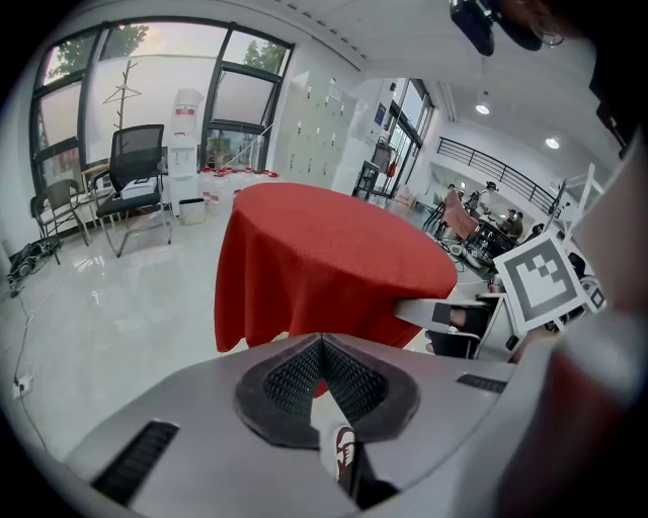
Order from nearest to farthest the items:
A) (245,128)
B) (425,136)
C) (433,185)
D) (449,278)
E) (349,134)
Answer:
(449,278) → (245,128) → (349,134) → (425,136) → (433,185)

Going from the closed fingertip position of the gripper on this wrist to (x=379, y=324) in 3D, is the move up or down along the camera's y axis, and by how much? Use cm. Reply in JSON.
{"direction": "down", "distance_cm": 2.2}

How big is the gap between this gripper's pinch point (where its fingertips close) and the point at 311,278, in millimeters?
56

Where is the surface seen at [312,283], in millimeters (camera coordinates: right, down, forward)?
(-6, 22, 150)

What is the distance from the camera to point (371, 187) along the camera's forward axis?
322.8 cm

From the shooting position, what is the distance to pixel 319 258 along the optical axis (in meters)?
0.147

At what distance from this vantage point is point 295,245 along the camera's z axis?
6.18 inches

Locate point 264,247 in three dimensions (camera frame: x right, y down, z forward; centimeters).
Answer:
(-6.3, -1.7, 17.3)

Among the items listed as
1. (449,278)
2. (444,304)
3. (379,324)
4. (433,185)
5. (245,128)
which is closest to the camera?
(444,304)

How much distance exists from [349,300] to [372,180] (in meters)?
3.766

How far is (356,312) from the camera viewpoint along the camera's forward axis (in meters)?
0.158

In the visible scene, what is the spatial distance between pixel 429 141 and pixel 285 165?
6.676m

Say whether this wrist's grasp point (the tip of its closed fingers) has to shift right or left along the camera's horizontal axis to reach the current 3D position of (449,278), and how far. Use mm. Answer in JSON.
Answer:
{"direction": "right", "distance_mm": 196}

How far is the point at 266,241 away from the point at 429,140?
25.764 ft

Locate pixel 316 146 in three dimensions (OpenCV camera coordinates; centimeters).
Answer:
(-2.4, -152.3, 171.5)

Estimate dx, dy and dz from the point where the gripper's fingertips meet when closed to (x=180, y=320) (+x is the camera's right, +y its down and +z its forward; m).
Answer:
(-0.708, 0.243, 0.482)

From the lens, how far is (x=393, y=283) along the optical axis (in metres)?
0.147

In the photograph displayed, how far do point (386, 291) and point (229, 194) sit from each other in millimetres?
1830

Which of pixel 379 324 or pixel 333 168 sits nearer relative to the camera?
pixel 379 324

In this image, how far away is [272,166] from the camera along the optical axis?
1.890m

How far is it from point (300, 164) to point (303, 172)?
0.120 meters

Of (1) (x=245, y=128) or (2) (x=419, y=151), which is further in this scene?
(2) (x=419, y=151)

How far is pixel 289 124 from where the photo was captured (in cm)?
147.5

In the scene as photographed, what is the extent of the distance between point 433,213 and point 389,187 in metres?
2.646

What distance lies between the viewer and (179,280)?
760 millimetres

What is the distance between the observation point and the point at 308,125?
4.834 feet

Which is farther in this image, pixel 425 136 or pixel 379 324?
pixel 425 136
